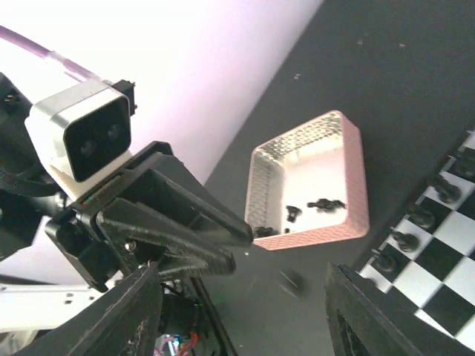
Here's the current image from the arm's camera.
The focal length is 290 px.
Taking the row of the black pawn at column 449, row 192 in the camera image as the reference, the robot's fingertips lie below it.
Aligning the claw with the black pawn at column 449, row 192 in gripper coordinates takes 20.1 centimetres right and 6.1 centimetres down.
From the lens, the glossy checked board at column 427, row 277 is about 27.3 centimetres away.
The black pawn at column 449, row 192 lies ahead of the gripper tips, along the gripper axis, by 17.6 centimetres.
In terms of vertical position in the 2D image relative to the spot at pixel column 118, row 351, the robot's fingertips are further up.
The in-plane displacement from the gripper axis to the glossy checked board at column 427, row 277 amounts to 17.8 centimetres right and 13.2 centimetres down.
